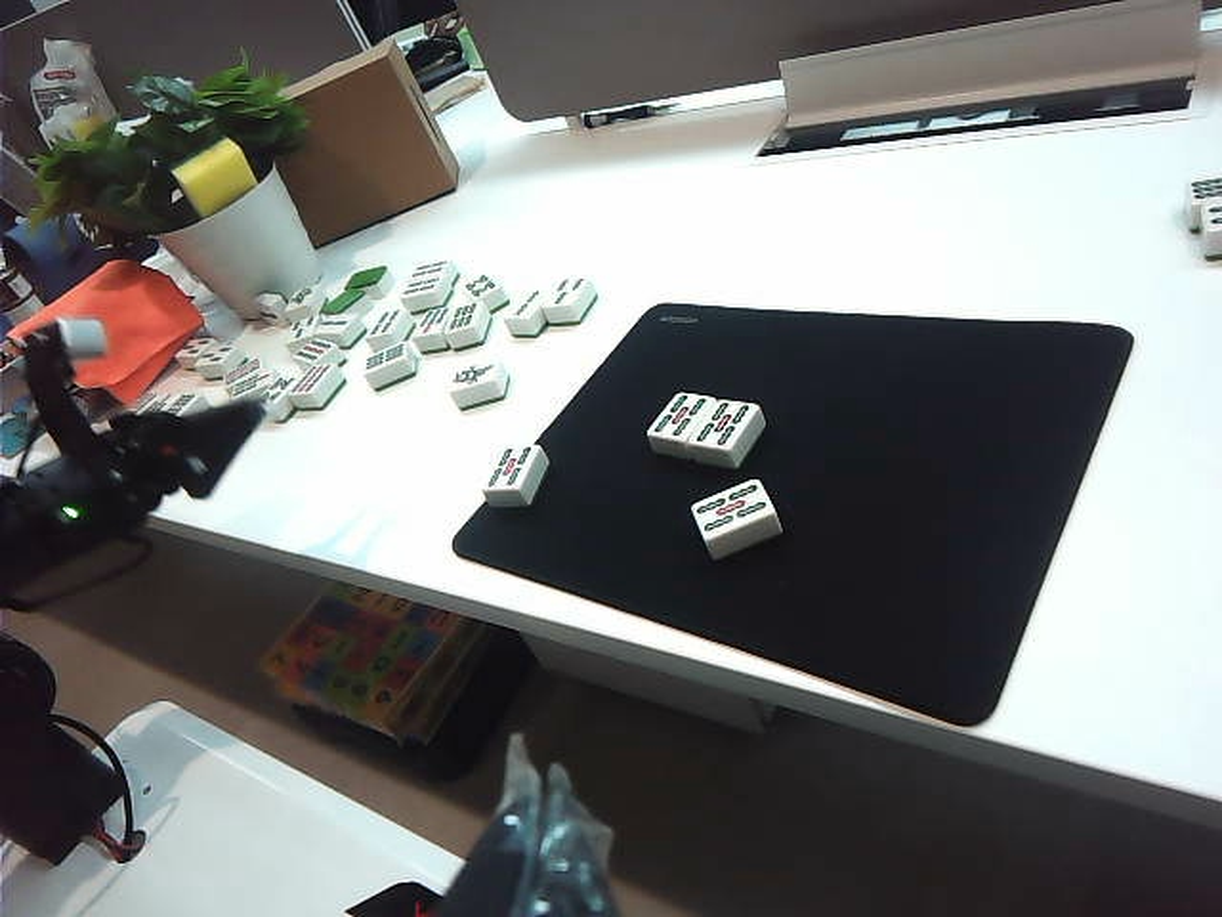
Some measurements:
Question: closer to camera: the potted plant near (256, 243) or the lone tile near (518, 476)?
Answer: That's the lone tile.

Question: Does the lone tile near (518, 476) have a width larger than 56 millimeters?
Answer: no

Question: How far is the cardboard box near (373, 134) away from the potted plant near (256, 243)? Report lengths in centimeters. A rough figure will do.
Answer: approx 20 centimeters

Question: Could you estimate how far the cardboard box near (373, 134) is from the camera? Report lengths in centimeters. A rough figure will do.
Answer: The depth is 109 centimeters.

